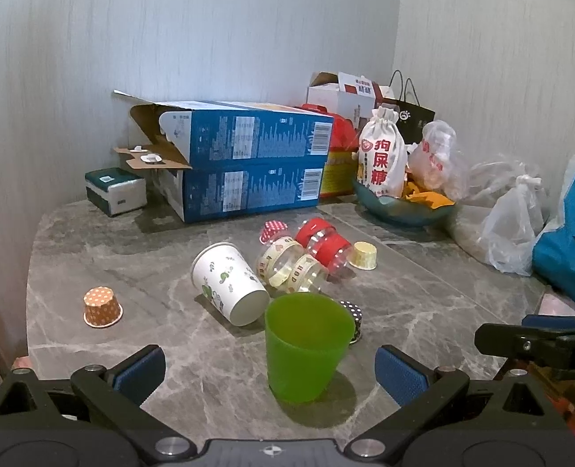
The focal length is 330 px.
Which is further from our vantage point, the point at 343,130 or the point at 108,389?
the point at 343,130

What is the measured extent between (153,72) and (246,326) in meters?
0.60

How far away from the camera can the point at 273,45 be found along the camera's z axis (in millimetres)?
774

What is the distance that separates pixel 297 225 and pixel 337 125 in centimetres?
26.2

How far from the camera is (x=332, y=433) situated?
0.790 feet

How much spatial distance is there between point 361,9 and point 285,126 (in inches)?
25.72

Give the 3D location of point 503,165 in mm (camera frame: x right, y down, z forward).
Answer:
(516, -178, 658)

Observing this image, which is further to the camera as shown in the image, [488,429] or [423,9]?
[423,9]

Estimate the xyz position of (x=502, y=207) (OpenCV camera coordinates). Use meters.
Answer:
(0.461, -0.069, 0.600)

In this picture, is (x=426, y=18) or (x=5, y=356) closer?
(x=5, y=356)

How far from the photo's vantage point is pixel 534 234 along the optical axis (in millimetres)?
588

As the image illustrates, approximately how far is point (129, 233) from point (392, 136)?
20.95 inches

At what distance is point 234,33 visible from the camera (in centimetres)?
70.0

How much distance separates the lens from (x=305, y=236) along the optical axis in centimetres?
45.7

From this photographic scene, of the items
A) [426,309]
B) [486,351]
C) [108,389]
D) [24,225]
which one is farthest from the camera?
[24,225]

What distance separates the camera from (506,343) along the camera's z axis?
14.5 cm

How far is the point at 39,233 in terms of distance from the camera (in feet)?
1.59

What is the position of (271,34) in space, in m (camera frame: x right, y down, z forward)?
(-0.034, -0.525, 0.756)

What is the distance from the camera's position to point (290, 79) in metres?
0.85

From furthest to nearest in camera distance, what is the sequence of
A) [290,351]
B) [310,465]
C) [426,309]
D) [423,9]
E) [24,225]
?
[423,9], [24,225], [426,309], [290,351], [310,465]

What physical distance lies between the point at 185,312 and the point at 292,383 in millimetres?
164

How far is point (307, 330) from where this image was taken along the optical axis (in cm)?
27.5

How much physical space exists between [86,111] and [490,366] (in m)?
0.83
